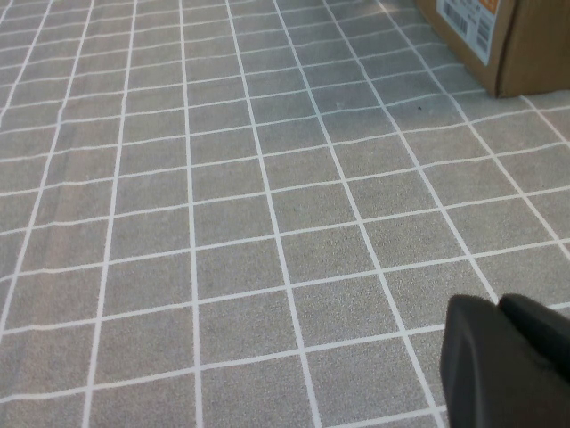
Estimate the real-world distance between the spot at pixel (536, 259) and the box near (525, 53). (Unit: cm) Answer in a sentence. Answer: The spot at pixel (536, 259) and the box near (525, 53) are 16.1 cm apart.
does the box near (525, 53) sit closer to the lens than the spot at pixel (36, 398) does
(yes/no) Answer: No.
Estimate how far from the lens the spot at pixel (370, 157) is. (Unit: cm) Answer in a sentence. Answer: The distance between the lens and the spot at pixel (370, 157) is 35.1 cm.
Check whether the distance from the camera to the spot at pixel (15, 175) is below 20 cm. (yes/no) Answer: No.
